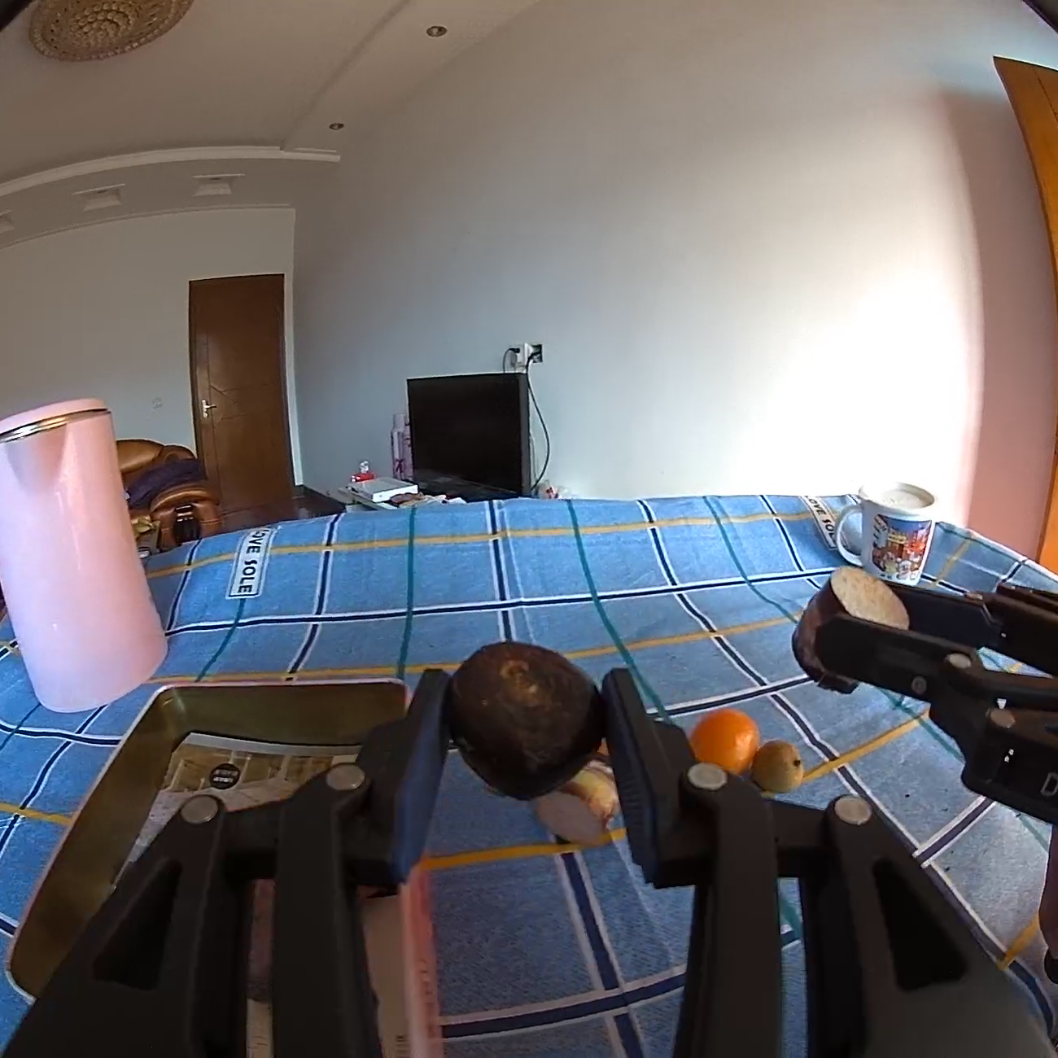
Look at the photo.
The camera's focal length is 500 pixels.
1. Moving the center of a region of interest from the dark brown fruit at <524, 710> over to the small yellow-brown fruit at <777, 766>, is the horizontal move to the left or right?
right
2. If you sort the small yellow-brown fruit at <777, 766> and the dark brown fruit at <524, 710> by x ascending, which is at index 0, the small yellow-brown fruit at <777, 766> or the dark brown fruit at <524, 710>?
the dark brown fruit
